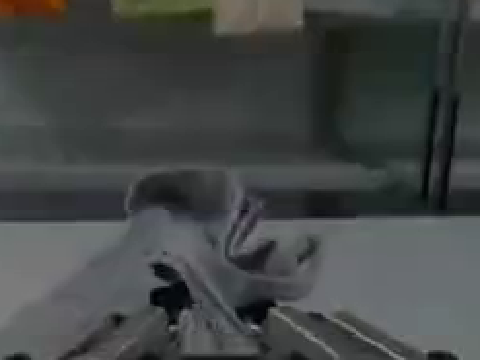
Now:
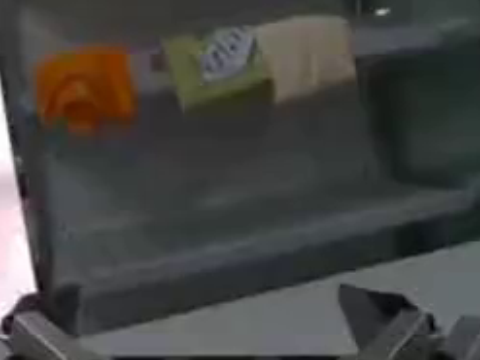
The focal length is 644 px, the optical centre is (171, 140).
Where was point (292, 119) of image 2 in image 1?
[232, 61]
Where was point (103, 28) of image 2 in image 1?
out of view
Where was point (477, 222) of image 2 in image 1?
[383, 205]
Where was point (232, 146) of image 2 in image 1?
[166, 73]
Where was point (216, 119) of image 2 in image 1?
[157, 42]
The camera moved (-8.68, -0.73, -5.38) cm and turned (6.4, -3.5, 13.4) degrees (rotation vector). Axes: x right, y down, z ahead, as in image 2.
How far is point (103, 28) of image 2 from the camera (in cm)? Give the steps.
Same point in image 1: out of view, so can't triangulate
Estimated depth ≈ 160.3 cm
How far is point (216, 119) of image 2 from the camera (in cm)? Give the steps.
Same point in image 1: (157, 42)
Lens distortion: small
Corrected for the turn = (157, 42) rotated by (-6.4, 3.5, -13.4) degrees = (182, 115)
Parallax in x = 182 − 216 = -34 px
Pixels from centre = 182 − 171 = 11 px
Depth = (focal length × move right − pixels from centre × move ahead) ÷ parallax = (644 × (-8.68) − 11 × (-5.38)) ÷ (-34) = (-5589.92 − (-59.18)) ÷ (-34) = -5530.74 ÷ (-34) = 162.7 cm
